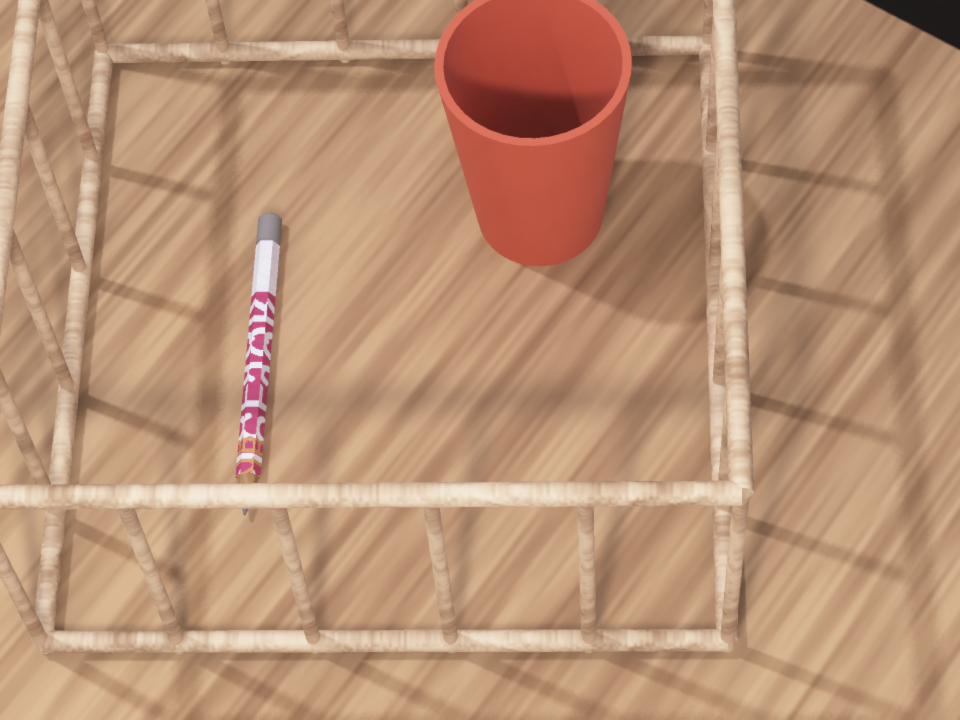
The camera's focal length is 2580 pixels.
- Find the distance between the cup at pixel 535,95 and the pencil at pixel 258,350.
- About 5.3 inches apart.
- Estimate how far from the lens the cup at pixel 535,95 is.
- The camera is 36.6 inches from the cup at pixel 535,95.
- is pixel 500,695 closer than 20 inches to the camera
True or false?
- false
- What's the range from the camera to the pencil at pixel 258,350?
- Somewhere near 36.3 inches.
- Compute the depth of pixel 148,271 in camera coordinates.
- Roughly 37.4 inches.
